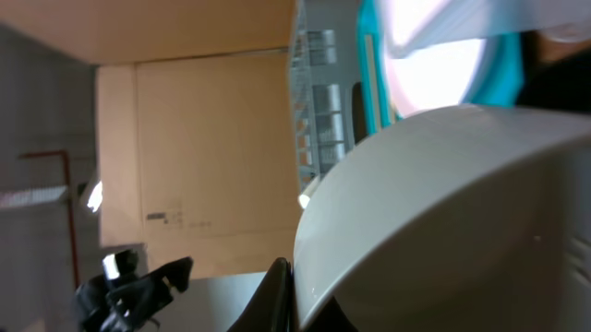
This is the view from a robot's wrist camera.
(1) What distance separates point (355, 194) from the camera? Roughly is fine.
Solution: 0.07 m.
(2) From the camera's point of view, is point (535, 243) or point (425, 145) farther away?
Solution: Point (535, 243).
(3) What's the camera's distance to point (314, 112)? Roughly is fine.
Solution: 0.53 m.
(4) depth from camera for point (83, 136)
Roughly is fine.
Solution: 3.18 m.
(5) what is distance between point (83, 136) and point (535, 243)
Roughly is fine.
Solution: 3.86 m.
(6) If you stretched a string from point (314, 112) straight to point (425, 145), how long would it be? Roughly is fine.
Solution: 0.47 m.
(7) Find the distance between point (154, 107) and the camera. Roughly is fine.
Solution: 1.08 m.
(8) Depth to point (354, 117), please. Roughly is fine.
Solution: 0.53 m.
